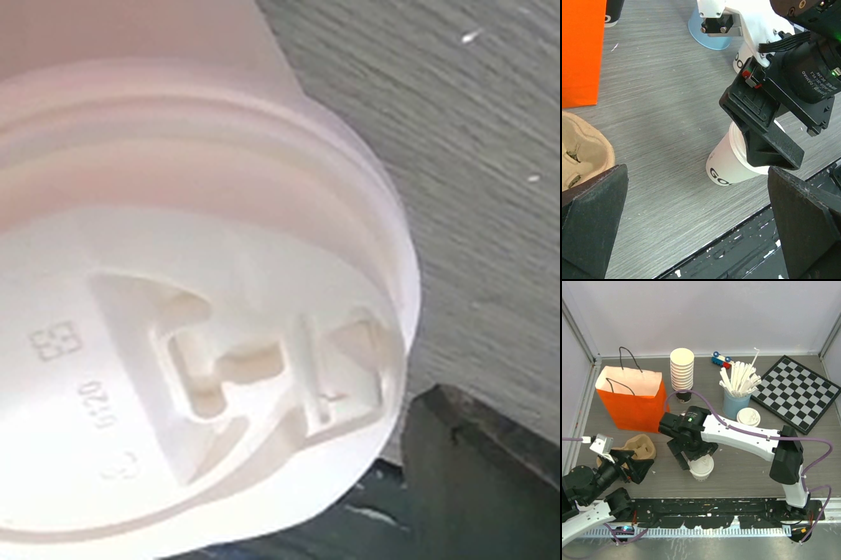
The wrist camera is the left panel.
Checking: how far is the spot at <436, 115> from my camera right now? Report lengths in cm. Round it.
28 cm
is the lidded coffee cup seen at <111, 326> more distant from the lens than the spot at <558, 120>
No
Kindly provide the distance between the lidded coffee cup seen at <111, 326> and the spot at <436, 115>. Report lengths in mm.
159 mm
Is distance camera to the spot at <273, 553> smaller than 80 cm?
Yes
